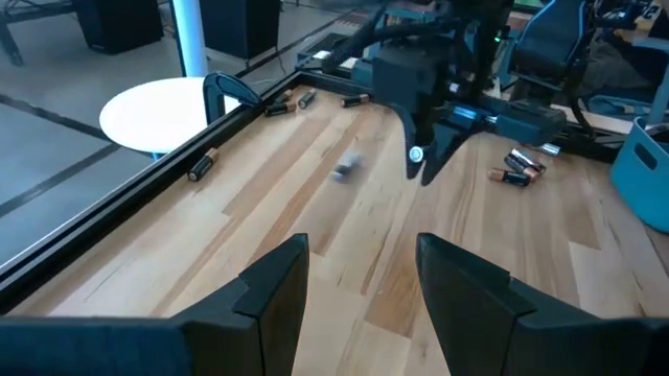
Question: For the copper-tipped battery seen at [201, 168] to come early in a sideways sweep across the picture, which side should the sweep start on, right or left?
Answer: left

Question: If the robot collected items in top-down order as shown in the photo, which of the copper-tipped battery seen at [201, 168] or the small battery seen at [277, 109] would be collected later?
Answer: the copper-tipped battery

